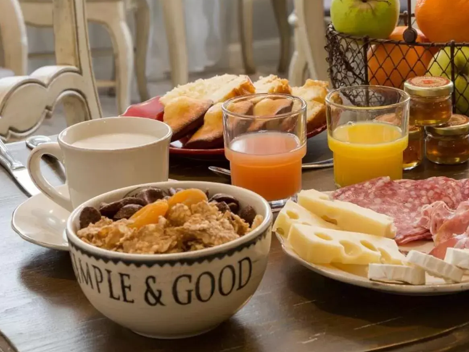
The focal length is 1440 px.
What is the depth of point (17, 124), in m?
1.77
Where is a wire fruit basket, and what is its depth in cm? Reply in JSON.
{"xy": [451, 61], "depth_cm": 151.7}
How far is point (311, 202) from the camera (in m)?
1.27
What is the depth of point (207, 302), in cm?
111.3
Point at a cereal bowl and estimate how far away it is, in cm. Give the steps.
Position in the image: (172, 274)
Edges: (79, 284), (267, 261)
Size in pixels = √((267 − 79)² + (284 − 261)²) = 189 px
True size ≈ 14.6 cm
Depth = focal length × true size / size in pixels = 1440 × 14.6 / 189 = 111.2 cm
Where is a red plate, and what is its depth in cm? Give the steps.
Position in the image: (219, 150)
Edges: (171, 154), (326, 127)
Size in pixels = √((326 − 171)² + (154 − 127)²) = 157 px
True size ≈ 16.0 cm
Depth = focal length × true size / size in pixels = 1440 × 16.0 / 157 = 146.8 cm
